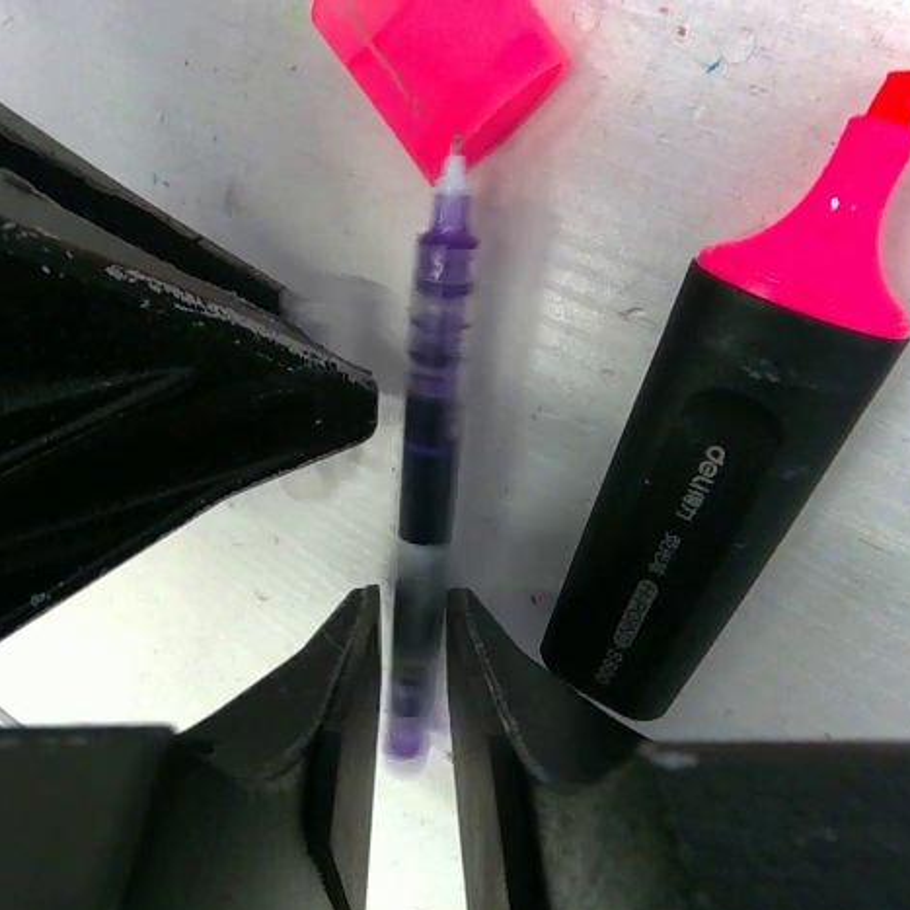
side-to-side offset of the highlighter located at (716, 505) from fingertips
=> 4.3cm to the right.
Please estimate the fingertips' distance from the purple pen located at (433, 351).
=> 4.6cm.
